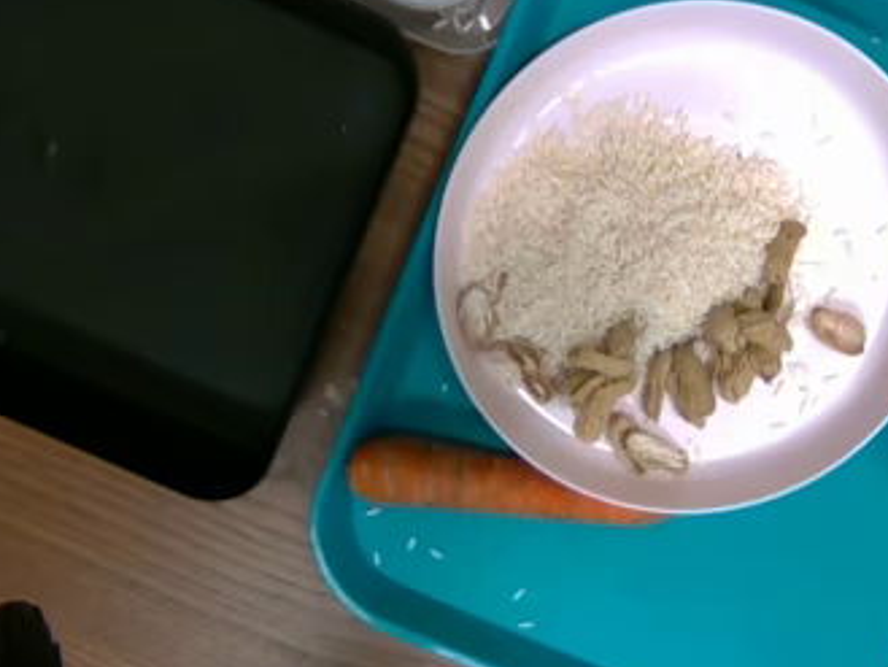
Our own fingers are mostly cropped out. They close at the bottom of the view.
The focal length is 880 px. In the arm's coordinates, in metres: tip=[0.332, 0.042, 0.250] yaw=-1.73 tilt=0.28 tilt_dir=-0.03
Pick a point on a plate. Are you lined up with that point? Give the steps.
Plate: at (773, 85)
Going straight down, the gripper lands at: (500, 318)
Offset right in the picture ≈ 0.097 m
Offset up in the picture ≈ 0.086 m
Picture right, in the arm's axes = (cos(yaw), sin(yaw)) = (cos(-1.73), sin(-1.73)) = (-0.159, -0.987)
Picture up, in the arm's axes = (-sin(yaw), cos(yaw)) = (0.987, -0.159)
Move = offset right × picture right + offset up × picture up = 0.097 × (-0.159, -0.987) + 0.086 × (0.987, -0.159) = (0.069, -0.109) m
Goal = tip + move = (0.332, 0.042) + (0.069, -0.109) = (0.401, -0.067) m
Distance to move = √(0.069² + (-0.109)²) = 0.129 m
Lined up (within 0.02 m)? 0.129 ≥ 0.02, so no
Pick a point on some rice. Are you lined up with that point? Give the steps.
Rice: at (627, 214)
Going straight down, the gripper lands at: (500, 318)
Offset right in the picture ≈ 0.047 m
Offset up in the picture ≈ 0.039 m
Picture right, in the arm's axes = (cos(yaw), sin(yaw)) = (cos(-1.73), sin(-1.73)) = (-0.159, -0.987)
Picture up, in the arm's axes = (-sin(yaw), cos(yaw)) = (0.987, -0.159)
Move = offset right × picture right + offset up × picture up = 0.047 × (-0.159, -0.987) + 0.039 × (0.987, -0.159) = (0.031, -0.053) m
Goal = tip + move = (0.332, 0.042) + (0.031, -0.053) = (0.363, -0.011) m
Distance to move = √(0.031² + (-0.053)²) = 0.061 m
Lined up (within 0.02 m)? 0.061 ≥ 0.02, so no
